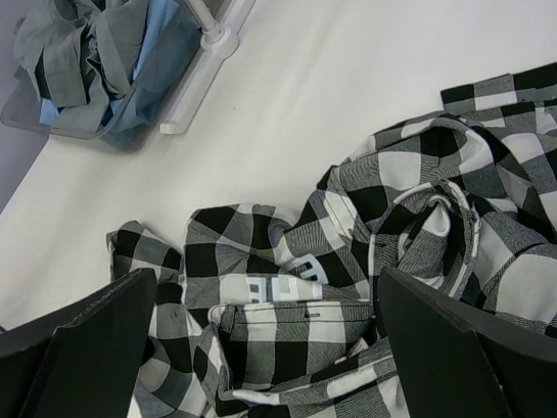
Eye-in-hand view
The z-distance from the camera to pixel <427, 52> is 50.1 cm.
As the crow flies, pixel <427, 52> to pixel <455, 131> is 16.6 cm.
Looking at pixel <500, 18> and pixel <462, 332>, the camera sits closer to pixel <462, 332>.
